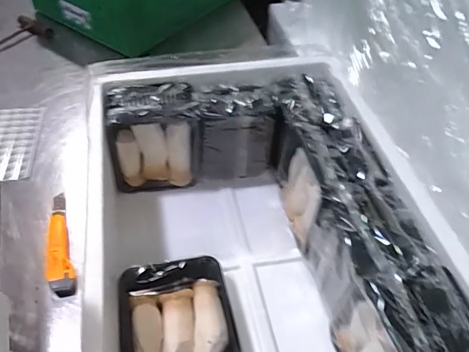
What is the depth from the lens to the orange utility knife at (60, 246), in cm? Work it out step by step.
Opposite edges: (53, 199), (68, 297)
Actual size across the view ≈ 15.8 cm
Size in the image = √((68 − 53)² + (297 − 199)²) = 99 px
Focal length ≈ 430 px
Distance from the camera = focal length × actual size / size in the image = 430 × 15.8 / 99 = 68.6 cm
